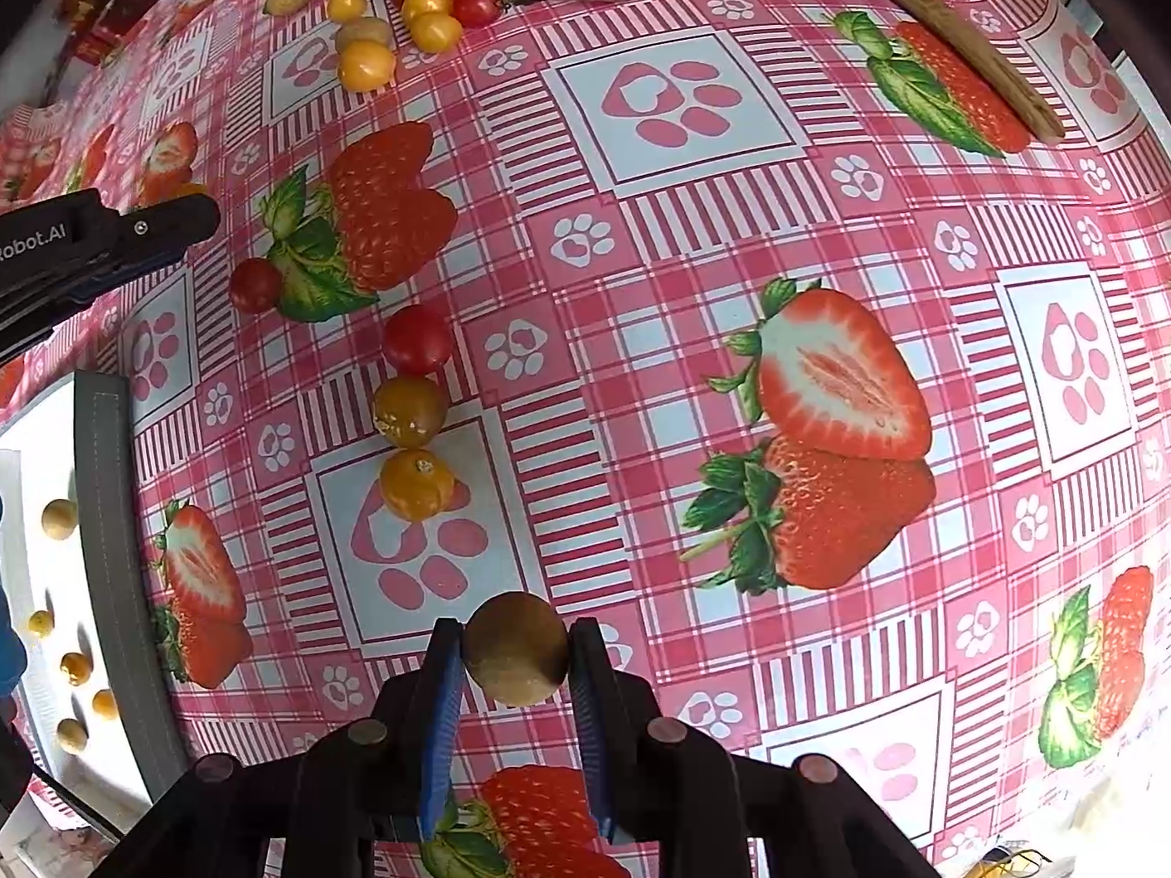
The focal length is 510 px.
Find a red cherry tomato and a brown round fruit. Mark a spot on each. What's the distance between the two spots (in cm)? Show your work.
Red cherry tomato: at (417, 336), depth ≈ 13.9 cm
Brown round fruit: at (514, 642), depth ≈ 10.8 cm
Offset in the image plane ≈ 8.3 cm
Depth offset = 13.9 - 10.8 = 3.1 cm
Distance = √(offset in the image plane² + depth offset²) = √(8.3² + 3.1²) = 8.9 cm
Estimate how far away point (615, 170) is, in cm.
13.4
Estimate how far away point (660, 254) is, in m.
0.134
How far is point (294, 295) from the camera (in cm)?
17.0
